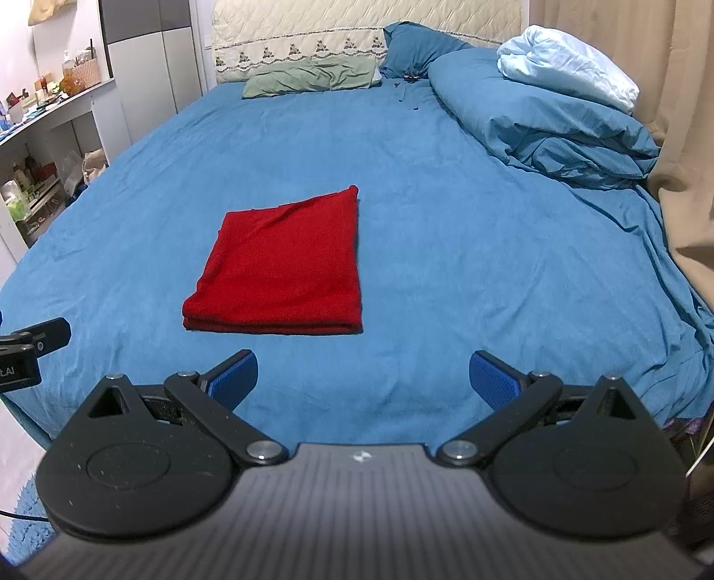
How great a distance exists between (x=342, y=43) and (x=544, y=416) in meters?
1.918

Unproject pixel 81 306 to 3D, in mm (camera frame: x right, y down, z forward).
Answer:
(-422, 34, 367)

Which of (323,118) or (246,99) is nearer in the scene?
(323,118)

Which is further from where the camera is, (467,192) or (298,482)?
(467,192)

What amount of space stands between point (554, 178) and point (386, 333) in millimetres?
589

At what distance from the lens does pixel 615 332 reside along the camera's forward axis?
0.324 m

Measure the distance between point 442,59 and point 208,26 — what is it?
4.445ft

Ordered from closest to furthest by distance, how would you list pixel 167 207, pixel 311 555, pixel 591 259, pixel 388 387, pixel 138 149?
pixel 311 555, pixel 388 387, pixel 591 259, pixel 167 207, pixel 138 149

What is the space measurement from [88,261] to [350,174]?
21.11 inches

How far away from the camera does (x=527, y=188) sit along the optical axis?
602 mm

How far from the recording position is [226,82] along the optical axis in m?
1.509

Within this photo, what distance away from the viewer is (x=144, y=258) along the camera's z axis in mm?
452

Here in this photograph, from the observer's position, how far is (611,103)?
0.464m

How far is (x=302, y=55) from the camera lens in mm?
1472

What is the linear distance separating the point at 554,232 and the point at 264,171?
1.920 feet

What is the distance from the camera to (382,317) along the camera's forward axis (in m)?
0.365

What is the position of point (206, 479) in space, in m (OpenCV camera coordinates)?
(-0.027, 0.034, 0.047)

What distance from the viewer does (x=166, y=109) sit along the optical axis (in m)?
1.364

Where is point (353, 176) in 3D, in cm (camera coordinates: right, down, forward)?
(-1.8, -21.5, 63.9)

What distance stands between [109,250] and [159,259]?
138 millimetres

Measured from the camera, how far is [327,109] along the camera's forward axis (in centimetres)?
104.4

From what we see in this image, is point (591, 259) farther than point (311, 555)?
Yes

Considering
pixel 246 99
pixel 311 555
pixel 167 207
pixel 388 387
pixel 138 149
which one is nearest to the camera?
pixel 311 555
